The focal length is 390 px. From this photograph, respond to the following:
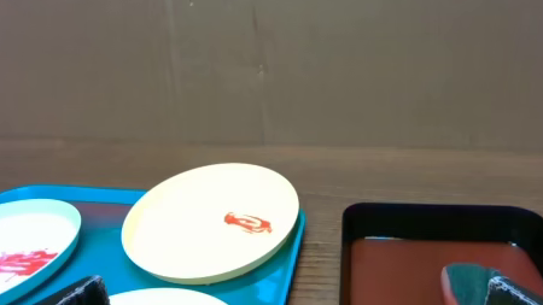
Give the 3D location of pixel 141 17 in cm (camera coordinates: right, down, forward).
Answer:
(-20.3, -21.4, 63.0)

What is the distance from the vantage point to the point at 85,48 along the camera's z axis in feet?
2.214

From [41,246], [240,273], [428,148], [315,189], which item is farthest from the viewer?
[428,148]

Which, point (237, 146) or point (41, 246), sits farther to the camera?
point (237, 146)

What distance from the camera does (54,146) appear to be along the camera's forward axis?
2.369 feet

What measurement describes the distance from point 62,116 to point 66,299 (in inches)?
29.52

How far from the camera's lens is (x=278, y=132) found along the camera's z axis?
2.140 ft

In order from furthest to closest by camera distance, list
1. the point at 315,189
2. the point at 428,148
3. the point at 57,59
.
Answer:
the point at 57,59, the point at 428,148, the point at 315,189

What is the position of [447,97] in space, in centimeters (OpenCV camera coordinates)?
(26.2, -8.3, 56.6)

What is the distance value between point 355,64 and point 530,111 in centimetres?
26.4

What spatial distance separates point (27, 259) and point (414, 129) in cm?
52.7

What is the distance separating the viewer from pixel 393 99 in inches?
23.10

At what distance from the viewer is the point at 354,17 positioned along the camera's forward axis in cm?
55.5

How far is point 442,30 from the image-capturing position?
0.534m

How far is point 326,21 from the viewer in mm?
567

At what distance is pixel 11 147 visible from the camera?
73.1 cm

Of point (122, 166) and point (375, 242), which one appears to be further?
point (122, 166)

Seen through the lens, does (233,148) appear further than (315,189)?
Yes

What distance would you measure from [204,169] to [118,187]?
0.474ft

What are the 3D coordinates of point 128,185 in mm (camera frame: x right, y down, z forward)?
(-200, 46, 563)

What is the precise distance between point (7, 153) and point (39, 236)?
34.1 cm

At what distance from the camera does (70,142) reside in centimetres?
72.9

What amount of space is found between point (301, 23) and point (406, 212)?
32.8 cm
